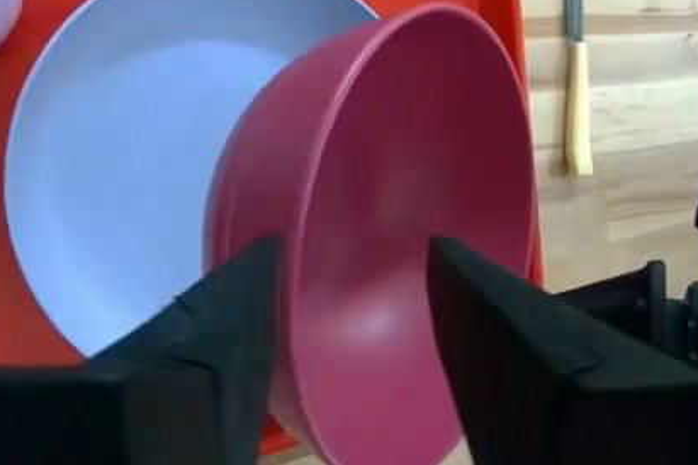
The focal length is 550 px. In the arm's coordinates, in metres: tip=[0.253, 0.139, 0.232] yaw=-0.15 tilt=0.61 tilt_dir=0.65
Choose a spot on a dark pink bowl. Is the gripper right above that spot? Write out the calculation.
Dark pink bowl: at (393, 197)
Spot straight below the gripper: (156, 228)
Gap right in the image ≈ 0.060 m
Gap up in the image ≈ 0.015 m
Image right, in the arm's axes = (cos(yaw), sin(yaw)) = (cos(-0.15), sin(-0.15)) = (0.989, -0.149)
Image up, in the arm's axes = (-sin(yaw), cos(yaw)) = (0.149, 0.989)
Move = gap right × image right + gap up × image up = 0.060 × (0.989, -0.149) + 0.015 × (0.149, 0.989) = (0.062, 0.006) m
New position = tip + move = (0.253, 0.139) + (0.062, 0.006) = (0.315, 0.145) m
Distance to move = √(0.062² + 0.006²) = 0.062 m
Lined up (within 0.02 m)? 0.062 ≥ 0.02, so no
